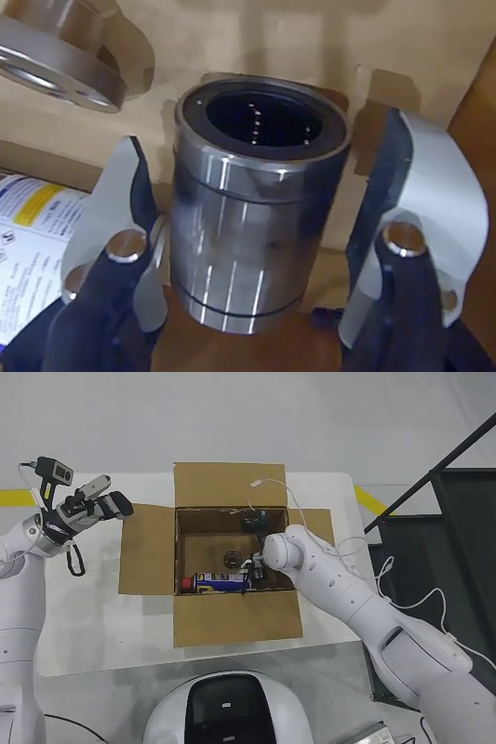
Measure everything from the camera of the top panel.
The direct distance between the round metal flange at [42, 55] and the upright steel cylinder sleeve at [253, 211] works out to 7 cm.
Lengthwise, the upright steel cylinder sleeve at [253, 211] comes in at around 8 cm.
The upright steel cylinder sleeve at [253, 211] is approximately 4 cm in width.
